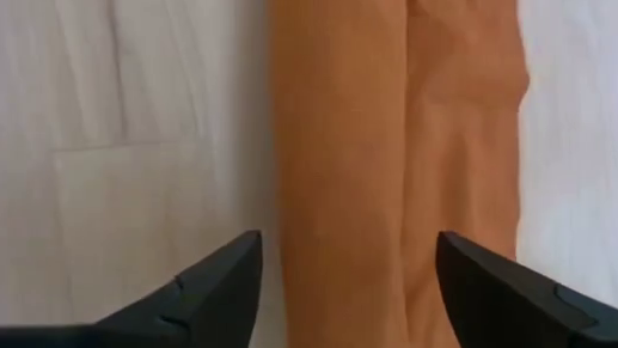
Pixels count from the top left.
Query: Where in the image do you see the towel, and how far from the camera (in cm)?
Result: (391, 164), 13 cm
